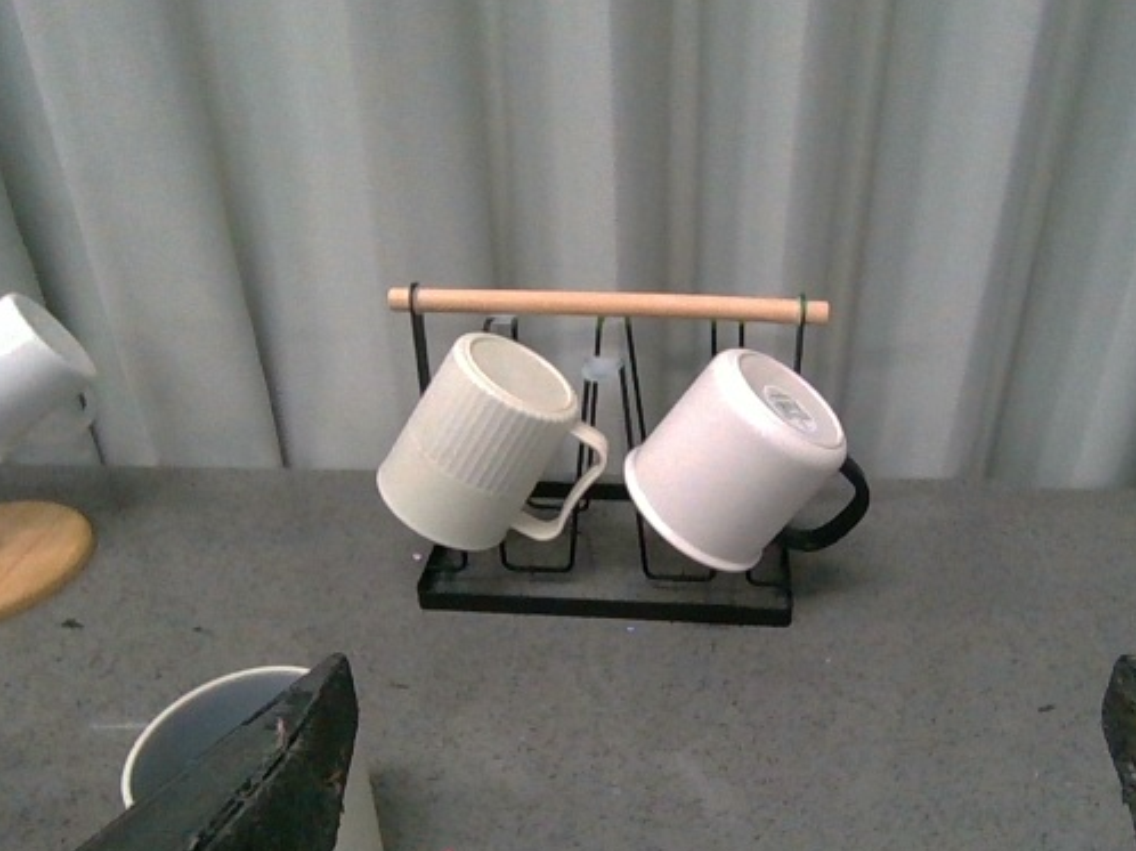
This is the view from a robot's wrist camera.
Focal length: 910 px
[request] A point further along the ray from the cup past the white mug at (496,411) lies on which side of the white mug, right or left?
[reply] left
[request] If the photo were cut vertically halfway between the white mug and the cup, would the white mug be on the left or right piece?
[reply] left
